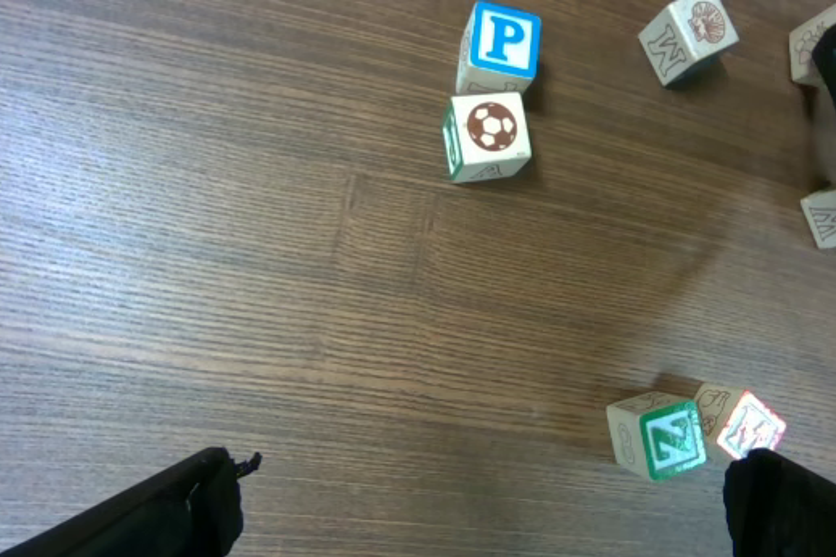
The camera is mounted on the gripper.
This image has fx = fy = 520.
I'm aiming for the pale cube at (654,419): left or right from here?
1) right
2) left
1

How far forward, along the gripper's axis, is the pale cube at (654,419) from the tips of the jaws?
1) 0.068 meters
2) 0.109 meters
2

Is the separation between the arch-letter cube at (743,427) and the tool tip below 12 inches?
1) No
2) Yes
2

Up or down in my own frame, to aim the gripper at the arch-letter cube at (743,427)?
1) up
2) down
2

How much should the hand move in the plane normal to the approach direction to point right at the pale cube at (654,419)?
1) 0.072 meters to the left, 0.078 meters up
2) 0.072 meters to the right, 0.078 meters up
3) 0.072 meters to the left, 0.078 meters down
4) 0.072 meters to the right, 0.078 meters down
4

